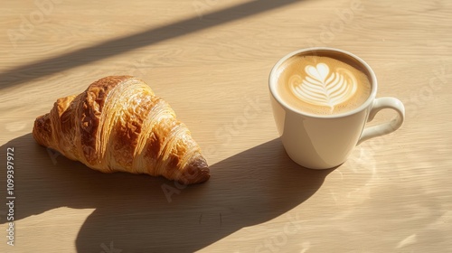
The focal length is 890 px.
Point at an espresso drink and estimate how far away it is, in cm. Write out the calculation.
Pixel: (323, 83)
Opposite edges: (277, 80), (371, 87)
Apparent span = sqrt((371 - 277)**2 + (87 - 80)**2) = 94 px
Physical span ~ 7.4 cm
Distance from the camera = focal length * physical span / apparent span = 890 * 7.4 / 94 = 70.1 cm
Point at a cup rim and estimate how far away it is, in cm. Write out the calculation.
Pixel: (334, 116)
Opposite edges: (268, 78), (376, 88)
Apparent span = sqrt((376 - 268)**2 + (88 - 78)**2) = 108 px
Physical span ~ 8.5 cm
Distance from the camera = focal length * physical span / apparent span = 890 * 8.5 / 108 = 70.0 cm
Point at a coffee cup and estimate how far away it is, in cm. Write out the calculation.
Pixel: (326, 105)
Opposite edges: (270, 72), (386, 134)
Apparent span = sqrt((386 - 270)**2 + (134 - 72)**2) = 132 px
Physical span ~ 10.4 cm
Distance from the camera = focal length * physical span / apparent span = 890 * 10.4 / 132 = 70.1 cm
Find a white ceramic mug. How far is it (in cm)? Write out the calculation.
Pixel: (330, 128)
Opposite edges: (277, 128), (404, 112)
Apparent span = sqrt((404 - 277)**2 + (128 - 112)**2) = 128 px
Physical span ~ 10.0 cm
Distance from the camera = focal length * physical span / apparent span = 890 * 10.0 / 128 = 69.5 cm
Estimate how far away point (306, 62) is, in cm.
72.5
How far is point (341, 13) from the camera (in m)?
0.867
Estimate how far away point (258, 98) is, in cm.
79.3
